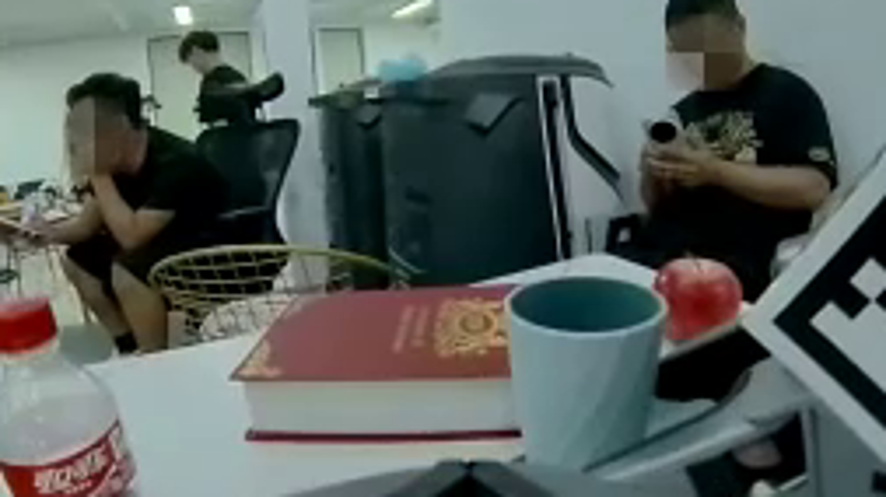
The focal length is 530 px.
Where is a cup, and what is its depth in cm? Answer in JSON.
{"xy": [586, 365], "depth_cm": 22.4}
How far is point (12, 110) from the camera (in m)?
4.945
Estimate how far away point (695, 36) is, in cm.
115.6
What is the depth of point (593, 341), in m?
0.223
